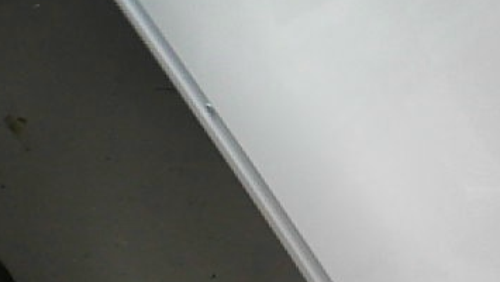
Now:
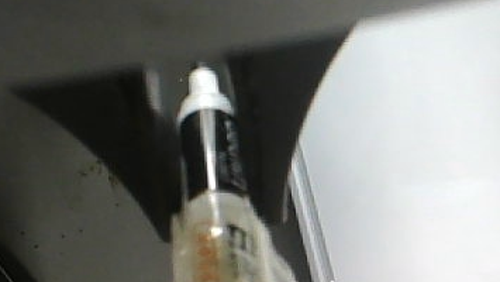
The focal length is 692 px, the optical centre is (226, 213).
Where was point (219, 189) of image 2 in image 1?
moved
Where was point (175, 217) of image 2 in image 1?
moved
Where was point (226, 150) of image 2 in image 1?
moved
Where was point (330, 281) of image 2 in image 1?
[206, 104]
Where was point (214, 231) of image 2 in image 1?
moved
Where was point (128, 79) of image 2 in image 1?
moved
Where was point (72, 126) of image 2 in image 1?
moved
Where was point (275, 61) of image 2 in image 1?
out of view
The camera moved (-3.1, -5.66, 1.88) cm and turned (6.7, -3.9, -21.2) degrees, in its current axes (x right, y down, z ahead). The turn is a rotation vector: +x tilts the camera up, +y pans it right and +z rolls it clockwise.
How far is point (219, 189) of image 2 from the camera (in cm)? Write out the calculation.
In image 1: it moved, so can't triangulate
Estimated depth ≈ 14.4 cm
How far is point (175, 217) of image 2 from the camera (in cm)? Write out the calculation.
In image 1: it moved, so can't triangulate
Estimated depth ≈ 15.0 cm
